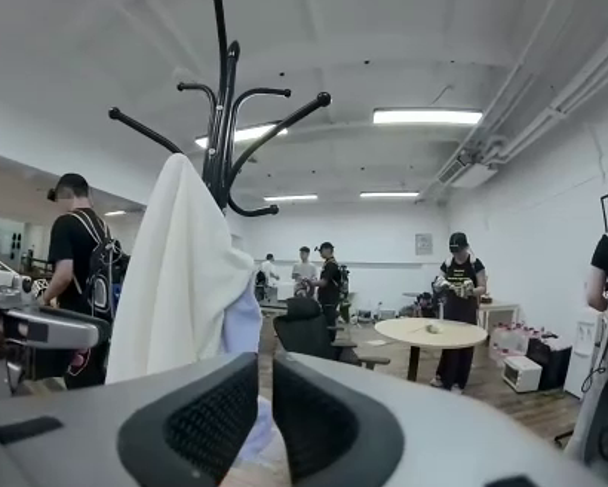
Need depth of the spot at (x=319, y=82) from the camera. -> 105.3 inches
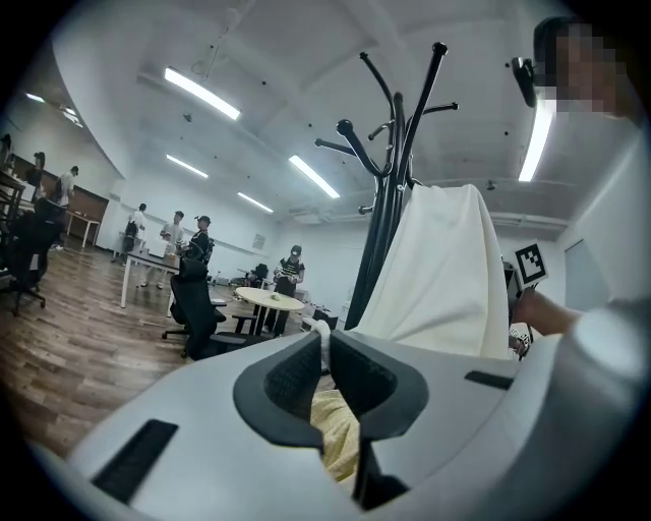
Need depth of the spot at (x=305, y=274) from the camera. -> 180.6 inches
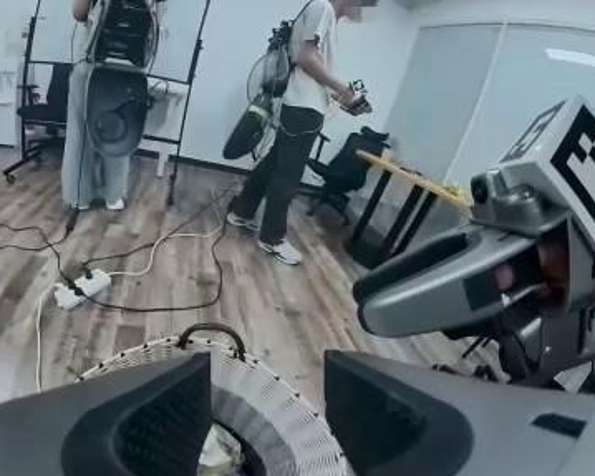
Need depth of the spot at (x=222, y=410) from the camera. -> 19.8 inches
